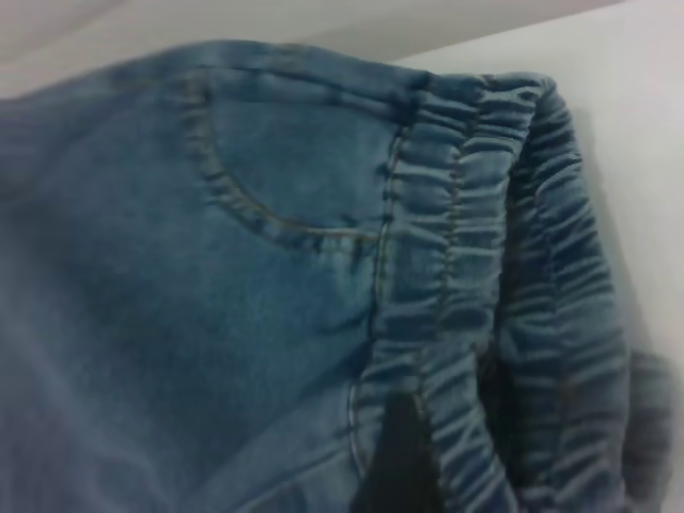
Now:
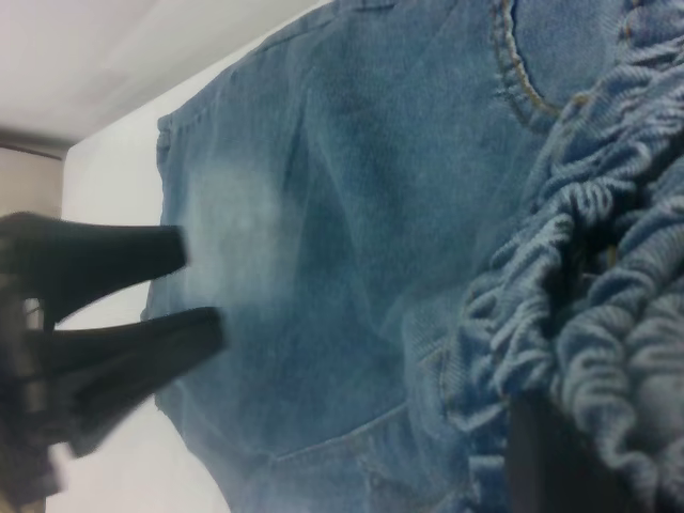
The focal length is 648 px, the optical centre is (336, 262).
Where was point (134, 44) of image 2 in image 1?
out of view
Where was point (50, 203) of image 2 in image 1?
out of view
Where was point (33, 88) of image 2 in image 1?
out of view
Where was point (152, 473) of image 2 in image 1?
out of view
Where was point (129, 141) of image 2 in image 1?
out of view
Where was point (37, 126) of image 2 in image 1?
out of view
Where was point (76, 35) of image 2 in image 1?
out of view
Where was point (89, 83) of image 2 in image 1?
out of view
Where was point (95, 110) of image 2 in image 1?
out of view
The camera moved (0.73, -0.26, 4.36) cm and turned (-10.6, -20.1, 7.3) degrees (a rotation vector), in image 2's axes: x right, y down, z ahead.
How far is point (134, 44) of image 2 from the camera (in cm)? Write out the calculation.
Match in image 1: out of view, so can't triangulate
Depth ≈ 62.2 cm
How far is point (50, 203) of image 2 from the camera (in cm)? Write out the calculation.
Match in image 1: out of view, so can't triangulate
Depth ≈ 96.6 cm
